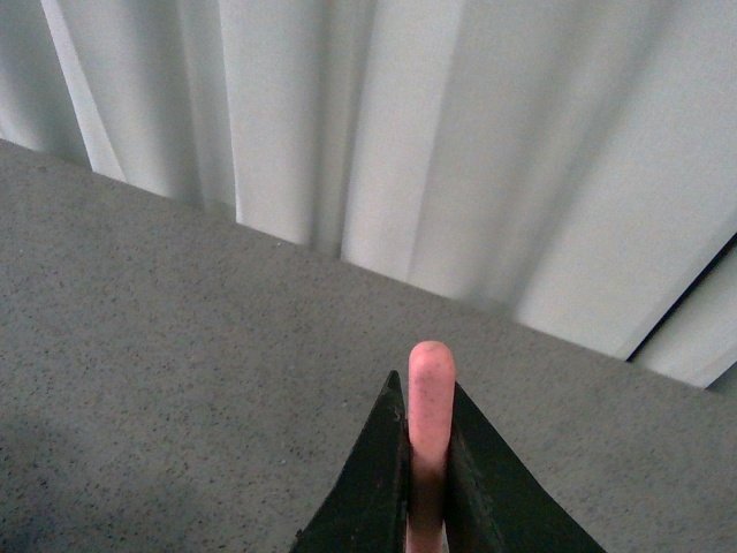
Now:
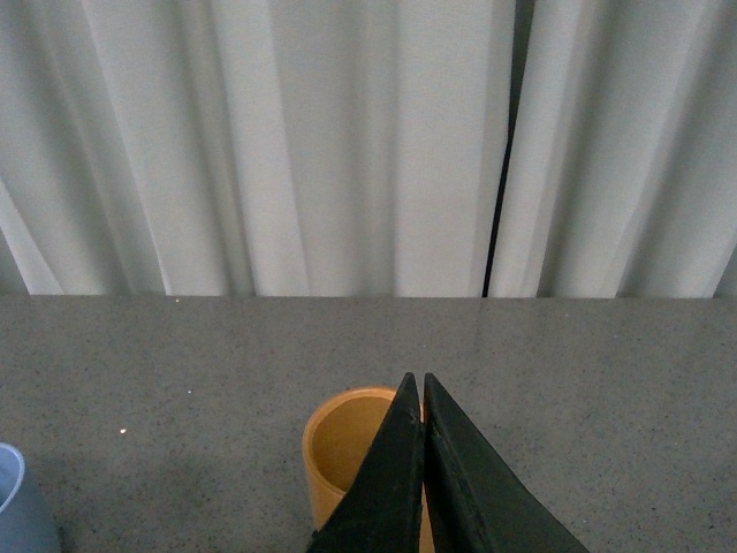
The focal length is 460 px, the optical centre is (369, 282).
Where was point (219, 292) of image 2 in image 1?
[296, 238]
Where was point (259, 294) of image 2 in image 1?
[344, 257]
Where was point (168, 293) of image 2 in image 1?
[239, 220]
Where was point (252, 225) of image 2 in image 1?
[362, 173]
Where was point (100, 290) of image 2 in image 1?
[163, 189]
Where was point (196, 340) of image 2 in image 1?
[249, 301]
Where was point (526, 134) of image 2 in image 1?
out of view
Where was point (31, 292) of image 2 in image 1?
[94, 168]
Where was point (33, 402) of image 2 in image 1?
[41, 326]
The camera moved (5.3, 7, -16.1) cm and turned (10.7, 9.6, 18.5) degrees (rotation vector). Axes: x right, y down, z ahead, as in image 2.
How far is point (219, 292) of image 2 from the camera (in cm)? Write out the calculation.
Same point in image 1: (296, 238)
Lens distortion: small
Corrected for the turn = (296, 238) rotated by (-10.7, -9.6, -18.5) degrees = (218, 362)
Disparity in y = 362 - 292 = 70 px
Pixels from centre = 362 - 282 = 80 px
Depth = (focal length * move down - pixels from centre * move ahead) / disparity = (460 * 7 - 80 * (-16.1)) / 70 = (3220 - (-1288)) / 70 = 4508 / 70 = 64.4 cm
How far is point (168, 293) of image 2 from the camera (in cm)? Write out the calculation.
Same point in image 1: (239, 220)
Lens distortion: small
Corrected for the turn = (239, 220) rotated by (-10.7, -9.6, -18.5) degrees = (152, 364)
Disparity in y = 364 - 293 = 71 px
Pixels from centre = 364 - 282 = 82 px
Depth = (focal length * move down - pixels from centre * move ahead) / disparity = (460 * 7 - 82 * (-16.1)) / 71 = (3220 - (-1320.2)) / 71 = 4540.2 / 71 = 63.9 cm
